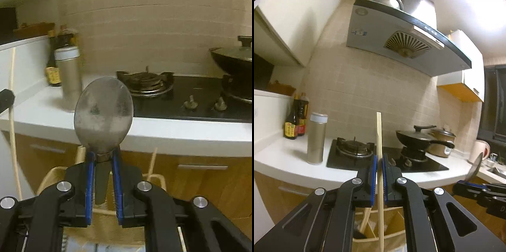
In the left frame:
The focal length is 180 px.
The picture puts the surface at (x=231, y=52) at a depth of 53.7 centimeters.
Of the surface at (x=218, y=197) and the metal spoon at (x=103, y=115), the one with the larger depth is the surface at (x=218, y=197).
The surface at (x=208, y=7) has a depth from the camera of 70.6 centimeters.
In the comparison between the surface at (x=240, y=1) and the surface at (x=235, y=180), the closer to the camera is the surface at (x=235, y=180).
Between the surface at (x=201, y=82) and the surface at (x=84, y=78), the one lying at greater depth is the surface at (x=84, y=78).
The metal spoon at (x=103, y=115) and the surface at (x=84, y=78) sit about 87.5 centimeters from each other.
As the crow flies, the surface at (x=218, y=197) to the surface at (x=231, y=52) is 50.0 centimeters.
